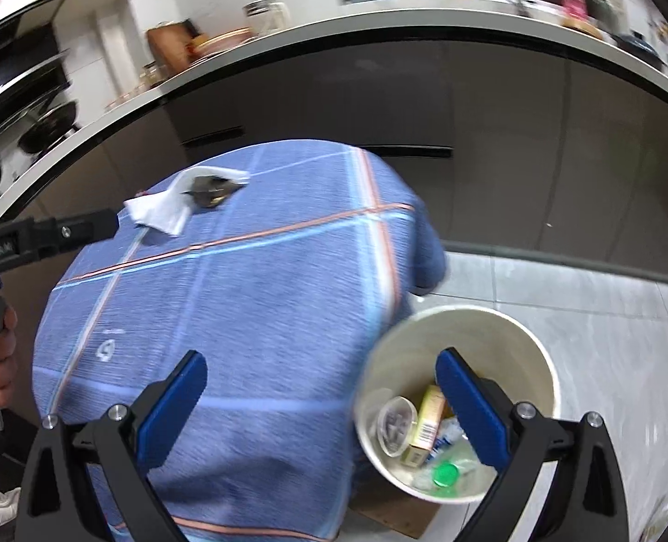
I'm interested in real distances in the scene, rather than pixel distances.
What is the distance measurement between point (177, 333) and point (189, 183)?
22.1 centimetres

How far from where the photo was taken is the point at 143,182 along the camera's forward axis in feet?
2.836

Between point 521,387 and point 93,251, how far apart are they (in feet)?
2.109

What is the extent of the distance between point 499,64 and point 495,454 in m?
0.772

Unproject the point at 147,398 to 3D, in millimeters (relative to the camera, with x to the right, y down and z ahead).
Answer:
(-58, 40, 68)

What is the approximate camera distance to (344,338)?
0.555 feet

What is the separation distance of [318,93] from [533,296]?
91.1cm

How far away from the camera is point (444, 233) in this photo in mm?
916

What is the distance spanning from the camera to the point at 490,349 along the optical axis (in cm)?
28.7

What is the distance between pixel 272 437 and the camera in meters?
0.135

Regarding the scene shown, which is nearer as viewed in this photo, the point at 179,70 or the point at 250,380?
the point at 250,380

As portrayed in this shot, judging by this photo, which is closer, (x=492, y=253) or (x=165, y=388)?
(x=165, y=388)

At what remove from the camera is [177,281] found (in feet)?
0.801

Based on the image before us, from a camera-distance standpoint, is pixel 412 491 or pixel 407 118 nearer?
pixel 412 491

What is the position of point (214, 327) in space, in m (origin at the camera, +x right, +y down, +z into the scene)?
(-0.087, 0.041, 0.193)

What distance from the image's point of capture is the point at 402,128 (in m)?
0.704

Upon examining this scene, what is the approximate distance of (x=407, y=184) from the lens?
83.2cm
